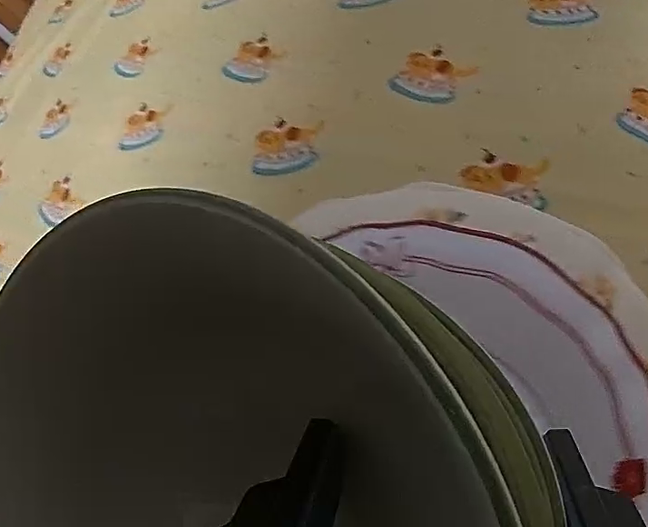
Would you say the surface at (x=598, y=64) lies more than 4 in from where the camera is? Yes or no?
yes
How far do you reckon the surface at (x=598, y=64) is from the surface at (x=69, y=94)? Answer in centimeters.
37.2 cm
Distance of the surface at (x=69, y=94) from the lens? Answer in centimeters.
39.7 cm
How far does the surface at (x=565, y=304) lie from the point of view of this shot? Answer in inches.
6.2 in
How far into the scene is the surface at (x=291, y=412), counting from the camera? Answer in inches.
4.7 in
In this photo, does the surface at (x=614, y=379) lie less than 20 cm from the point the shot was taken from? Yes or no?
yes
